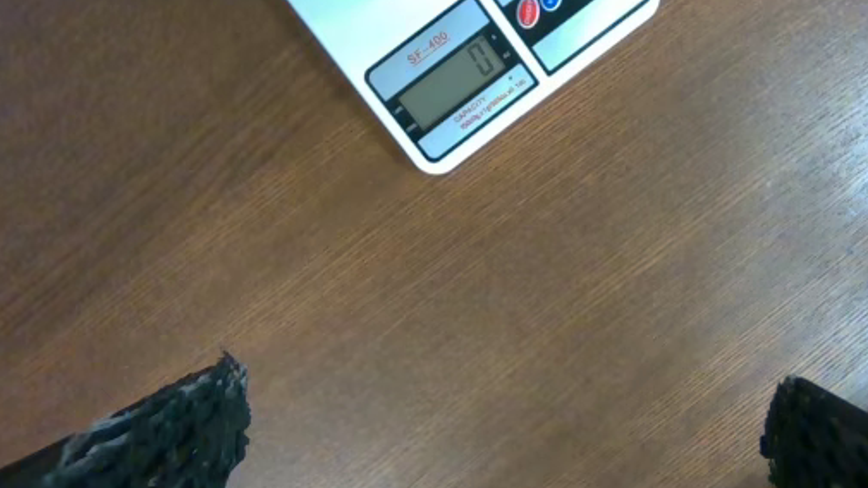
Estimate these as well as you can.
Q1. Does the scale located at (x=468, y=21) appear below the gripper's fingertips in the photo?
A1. no

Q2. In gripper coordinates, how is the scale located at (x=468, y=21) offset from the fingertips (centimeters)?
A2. left 2.4 cm, then up 3.3 cm, then forward 21.4 cm

